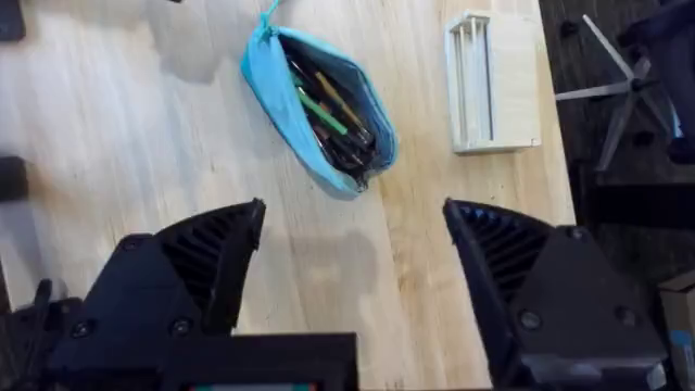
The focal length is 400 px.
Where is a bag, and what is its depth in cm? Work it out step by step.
Location: (264, 63)
Edge pixels: (261, 23), (376, 174)
Size in pixels = sqrt((376 - 261)^2 + (174 - 23)^2) = 190 px
True size ≈ 22.3 cm
Distance = focal length * true size / size in pixels = 400 * 22.3 / 190 = 46.9 cm
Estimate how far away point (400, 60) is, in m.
0.57
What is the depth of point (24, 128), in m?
0.46
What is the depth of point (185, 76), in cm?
49.8
